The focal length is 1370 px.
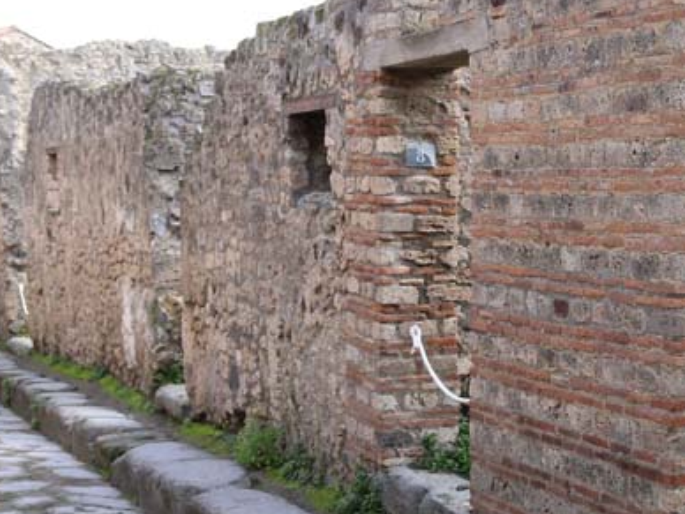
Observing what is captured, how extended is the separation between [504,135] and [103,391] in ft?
23.5

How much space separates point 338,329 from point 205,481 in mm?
1193

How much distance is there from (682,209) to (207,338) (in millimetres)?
5603

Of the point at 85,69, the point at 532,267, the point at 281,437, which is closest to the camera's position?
the point at 532,267

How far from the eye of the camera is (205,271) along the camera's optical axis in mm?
9653

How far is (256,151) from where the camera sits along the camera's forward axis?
340 inches

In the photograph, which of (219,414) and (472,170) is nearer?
(472,170)

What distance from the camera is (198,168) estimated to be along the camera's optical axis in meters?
9.82

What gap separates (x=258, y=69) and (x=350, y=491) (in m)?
2.89

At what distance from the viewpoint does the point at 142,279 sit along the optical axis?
37.1ft

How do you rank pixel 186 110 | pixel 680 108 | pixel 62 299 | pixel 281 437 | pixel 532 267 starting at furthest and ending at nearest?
pixel 62 299 → pixel 186 110 → pixel 281 437 → pixel 532 267 → pixel 680 108

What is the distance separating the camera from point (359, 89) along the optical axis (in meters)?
7.05

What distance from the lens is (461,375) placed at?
714 cm

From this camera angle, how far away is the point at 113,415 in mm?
10433

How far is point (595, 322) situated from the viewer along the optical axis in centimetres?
478

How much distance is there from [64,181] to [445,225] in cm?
765

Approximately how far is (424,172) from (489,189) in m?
1.42

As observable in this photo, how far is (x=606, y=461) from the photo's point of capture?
15.4 ft

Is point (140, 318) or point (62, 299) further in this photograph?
point (62, 299)

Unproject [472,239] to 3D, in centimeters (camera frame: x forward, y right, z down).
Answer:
(573, 54, -7)

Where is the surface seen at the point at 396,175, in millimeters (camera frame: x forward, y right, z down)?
(6917, 274, -407)

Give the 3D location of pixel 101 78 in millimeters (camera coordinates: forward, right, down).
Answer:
(17228, -2869, -2153)

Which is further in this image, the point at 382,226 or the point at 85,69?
the point at 85,69
